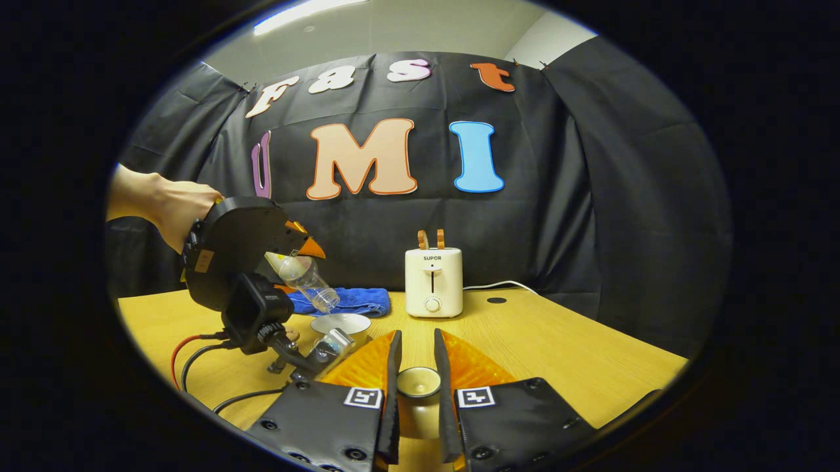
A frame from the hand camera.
The span of the white toaster seen at (433, 264) from edge to edge is 5.0 inches.
